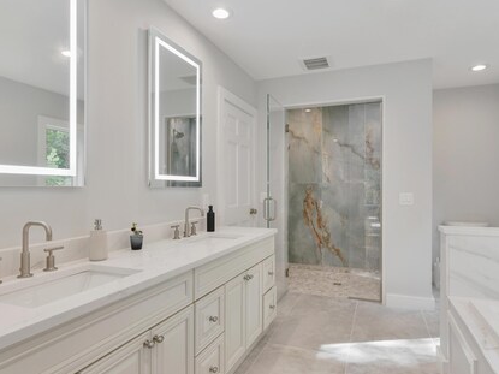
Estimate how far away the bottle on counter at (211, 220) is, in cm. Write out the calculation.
Endpoints: (211, 204), (210, 232)
Actual size ≈ 21.7 cm
Size in pixels = sqrt((211 - 210)^2 + (232 - 204)^2) = 28 px
Focal length ≈ 330 px
Depth = focal length * actual size / size in pixels = 330 * 21.7 / 28 = 255.8 cm
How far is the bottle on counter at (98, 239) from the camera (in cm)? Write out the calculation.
Endpoints: (98, 218), (98, 261)
Actual size ≈ 20.4 cm
Size in pixels = 261 - 218 = 43 px
Depth = focal length * actual size / size in pixels = 330 * 20.4 / 43 = 156.6 cm
